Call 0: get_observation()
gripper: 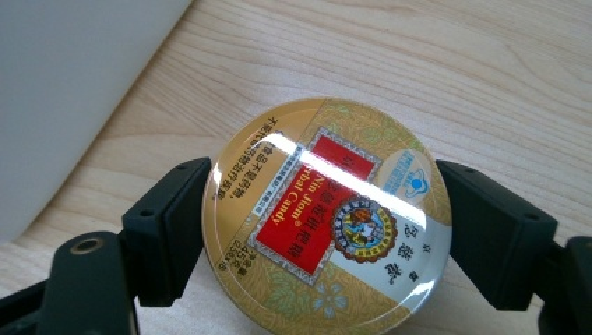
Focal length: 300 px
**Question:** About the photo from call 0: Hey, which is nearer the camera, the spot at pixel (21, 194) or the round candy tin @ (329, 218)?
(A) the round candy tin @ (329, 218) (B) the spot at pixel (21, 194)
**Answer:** (A) the round candy tin @ (329, 218)

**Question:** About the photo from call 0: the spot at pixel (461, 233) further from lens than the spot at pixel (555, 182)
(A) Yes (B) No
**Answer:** (B) No

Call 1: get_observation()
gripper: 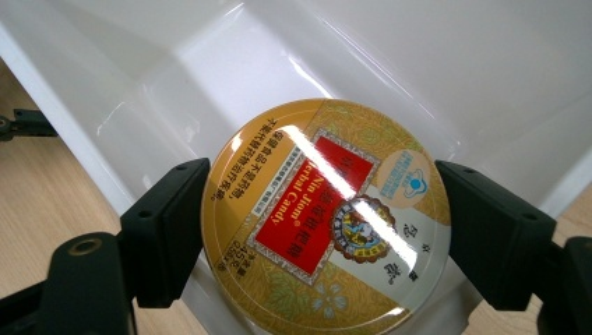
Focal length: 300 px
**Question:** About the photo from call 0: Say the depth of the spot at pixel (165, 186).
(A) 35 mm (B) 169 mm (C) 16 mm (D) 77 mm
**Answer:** (D) 77 mm

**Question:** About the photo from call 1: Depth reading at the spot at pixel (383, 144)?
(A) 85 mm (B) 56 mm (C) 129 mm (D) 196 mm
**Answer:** (A) 85 mm

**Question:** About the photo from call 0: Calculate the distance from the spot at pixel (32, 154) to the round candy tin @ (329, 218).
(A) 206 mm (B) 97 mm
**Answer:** (B) 97 mm

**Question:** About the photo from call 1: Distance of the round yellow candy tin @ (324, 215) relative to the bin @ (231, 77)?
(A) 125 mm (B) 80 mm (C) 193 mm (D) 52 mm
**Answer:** (C) 193 mm

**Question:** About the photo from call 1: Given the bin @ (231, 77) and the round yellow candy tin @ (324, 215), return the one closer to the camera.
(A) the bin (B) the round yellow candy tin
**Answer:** (B) the round yellow candy tin

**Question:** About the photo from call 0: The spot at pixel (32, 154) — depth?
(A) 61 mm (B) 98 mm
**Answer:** (B) 98 mm

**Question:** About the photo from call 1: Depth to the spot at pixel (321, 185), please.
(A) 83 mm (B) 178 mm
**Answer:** (A) 83 mm

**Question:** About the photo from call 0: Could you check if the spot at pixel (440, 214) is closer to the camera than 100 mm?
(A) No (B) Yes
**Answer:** (B) Yes

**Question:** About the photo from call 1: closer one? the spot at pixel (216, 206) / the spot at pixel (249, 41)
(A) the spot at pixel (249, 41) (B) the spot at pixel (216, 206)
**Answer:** (B) the spot at pixel (216, 206)

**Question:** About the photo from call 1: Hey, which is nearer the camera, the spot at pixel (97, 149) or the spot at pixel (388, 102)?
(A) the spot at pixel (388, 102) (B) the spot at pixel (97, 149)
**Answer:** (B) the spot at pixel (97, 149)

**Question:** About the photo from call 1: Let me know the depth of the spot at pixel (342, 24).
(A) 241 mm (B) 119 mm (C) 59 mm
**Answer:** (A) 241 mm

